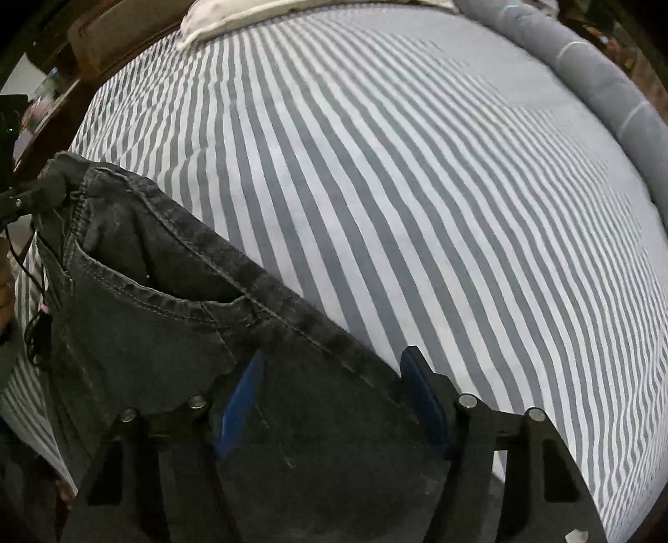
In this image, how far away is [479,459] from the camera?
0.152 ft

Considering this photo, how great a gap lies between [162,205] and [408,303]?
19.0cm

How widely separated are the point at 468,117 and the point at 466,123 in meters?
0.012

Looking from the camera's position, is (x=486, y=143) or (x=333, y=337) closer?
(x=333, y=337)

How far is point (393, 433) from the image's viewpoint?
0.120m

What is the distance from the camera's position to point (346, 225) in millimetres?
154

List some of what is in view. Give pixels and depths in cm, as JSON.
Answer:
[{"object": "jeans", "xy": [167, 333], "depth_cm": 14.2}]

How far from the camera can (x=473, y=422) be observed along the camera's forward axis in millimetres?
61

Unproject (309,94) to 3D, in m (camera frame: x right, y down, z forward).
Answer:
(-0.021, -0.176, 0.195)

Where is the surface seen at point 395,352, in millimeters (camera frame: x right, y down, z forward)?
(34, 38, 132)

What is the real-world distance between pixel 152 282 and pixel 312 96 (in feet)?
0.687

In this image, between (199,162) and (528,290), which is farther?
(199,162)

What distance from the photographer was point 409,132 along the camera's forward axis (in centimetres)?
17.4

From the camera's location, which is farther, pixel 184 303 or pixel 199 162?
pixel 199 162

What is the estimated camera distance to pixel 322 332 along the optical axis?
136 millimetres

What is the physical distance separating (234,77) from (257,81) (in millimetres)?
42

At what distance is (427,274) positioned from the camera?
0.143 m

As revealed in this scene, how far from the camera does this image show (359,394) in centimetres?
12.8
